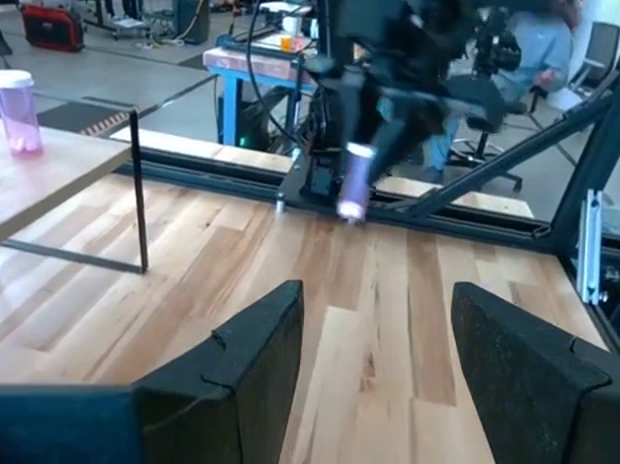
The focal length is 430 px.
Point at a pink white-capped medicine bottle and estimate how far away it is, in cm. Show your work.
Pixel: (11, 82)
Edges: (9, 70), (20, 153)
Size in pixels = √((20 - 9)² + (153 - 70)²) = 84 px
True size ≈ 6.5 cm
Distance = focal length × true size / size in pixels = 430 × 6.5 / 84 = 33.3 cm
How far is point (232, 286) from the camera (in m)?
0.477
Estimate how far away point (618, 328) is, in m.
0.673
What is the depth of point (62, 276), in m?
0.447
